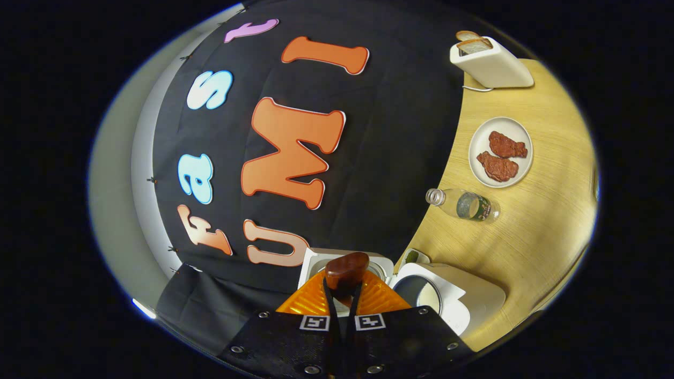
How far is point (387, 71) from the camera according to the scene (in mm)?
445

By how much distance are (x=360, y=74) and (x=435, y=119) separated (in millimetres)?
329

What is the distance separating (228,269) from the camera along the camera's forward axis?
0.754 meters

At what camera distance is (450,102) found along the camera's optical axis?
1.576ft

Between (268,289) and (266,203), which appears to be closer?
(266,203)

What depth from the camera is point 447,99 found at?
47.8cm

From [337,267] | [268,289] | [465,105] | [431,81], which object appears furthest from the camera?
[268,289]

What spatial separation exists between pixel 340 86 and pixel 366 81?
92mm

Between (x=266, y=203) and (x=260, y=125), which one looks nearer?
(x=260, y=125)

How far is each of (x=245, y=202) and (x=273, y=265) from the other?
418 millimetres

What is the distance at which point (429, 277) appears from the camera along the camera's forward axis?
24.5 cm

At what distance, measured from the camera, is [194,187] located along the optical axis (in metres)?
0.565

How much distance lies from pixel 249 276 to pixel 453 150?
1.197m

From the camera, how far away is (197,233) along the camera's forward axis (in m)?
0.658

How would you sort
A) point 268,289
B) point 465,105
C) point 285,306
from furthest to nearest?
1. point 268,289
2. point 465,105
3. point 285,306

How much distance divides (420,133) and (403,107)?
123mm

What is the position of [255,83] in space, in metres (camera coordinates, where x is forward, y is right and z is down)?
(0.438, -0.287, -0.423)

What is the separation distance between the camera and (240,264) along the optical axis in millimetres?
750

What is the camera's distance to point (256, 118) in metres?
0.485

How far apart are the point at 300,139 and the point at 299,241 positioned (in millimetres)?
461

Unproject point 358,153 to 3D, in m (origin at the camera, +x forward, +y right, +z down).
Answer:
(0.552, 0.070, -0.137)

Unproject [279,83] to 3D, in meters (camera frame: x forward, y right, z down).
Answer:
(0.449, -0.195, -0.407)

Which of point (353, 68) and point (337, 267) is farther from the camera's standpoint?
point (353, 68)
